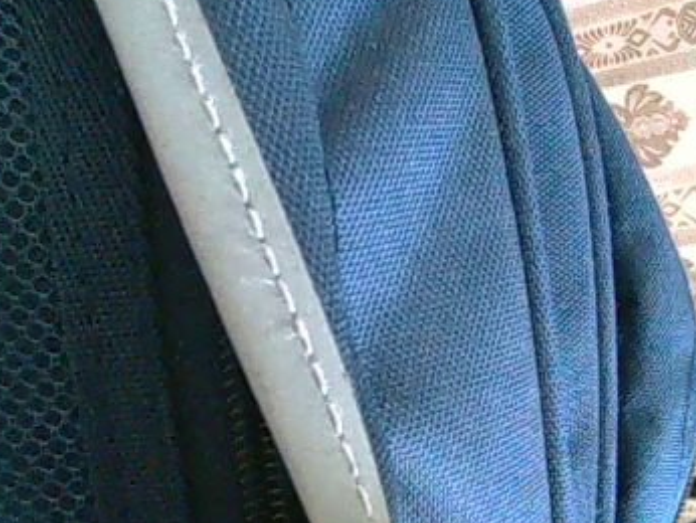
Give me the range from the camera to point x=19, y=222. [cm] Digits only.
8.4
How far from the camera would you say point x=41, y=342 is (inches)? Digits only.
3.3
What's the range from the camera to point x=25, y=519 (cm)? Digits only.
8.4
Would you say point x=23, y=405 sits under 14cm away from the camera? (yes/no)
Yes
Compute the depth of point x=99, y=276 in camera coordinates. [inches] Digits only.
3.4
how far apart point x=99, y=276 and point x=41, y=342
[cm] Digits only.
0.9
